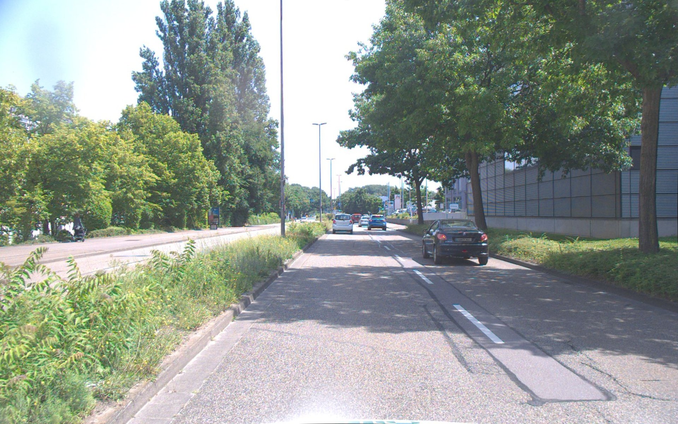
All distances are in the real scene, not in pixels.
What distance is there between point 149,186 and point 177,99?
36327 millimetres

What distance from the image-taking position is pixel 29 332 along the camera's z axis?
4.44 meters

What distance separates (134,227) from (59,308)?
42.2m

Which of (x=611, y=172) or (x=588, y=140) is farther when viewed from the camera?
(x=588, y=140)

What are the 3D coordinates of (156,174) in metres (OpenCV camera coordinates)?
(-15.72, -2.74, 47.76)

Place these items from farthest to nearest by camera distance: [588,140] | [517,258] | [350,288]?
1. [588,140]
2. [517,258]
3. [350,288]

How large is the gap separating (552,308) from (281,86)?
16.3 metres

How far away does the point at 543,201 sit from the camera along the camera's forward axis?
125 ft

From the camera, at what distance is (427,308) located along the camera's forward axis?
992cm

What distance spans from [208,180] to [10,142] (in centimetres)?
3495

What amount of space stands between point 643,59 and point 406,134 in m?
15.9

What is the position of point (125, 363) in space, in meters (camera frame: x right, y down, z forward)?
(-1.88, 1.26, 4.88)

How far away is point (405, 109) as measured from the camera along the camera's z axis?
24114 mm

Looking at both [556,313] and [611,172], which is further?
[611,172]

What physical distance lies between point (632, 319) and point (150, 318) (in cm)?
729

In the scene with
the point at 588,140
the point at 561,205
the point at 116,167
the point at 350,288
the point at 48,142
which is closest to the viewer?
the point at 350,288

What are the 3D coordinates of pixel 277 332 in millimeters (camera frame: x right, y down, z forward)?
(-908, 1579, 7647)

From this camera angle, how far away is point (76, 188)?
32.0 metres

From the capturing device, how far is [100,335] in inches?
198

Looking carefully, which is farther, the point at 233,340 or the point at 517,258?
the point at 517,258

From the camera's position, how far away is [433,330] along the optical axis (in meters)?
7.97

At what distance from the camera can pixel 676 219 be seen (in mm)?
27720

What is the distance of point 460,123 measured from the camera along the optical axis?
2224 centimetres
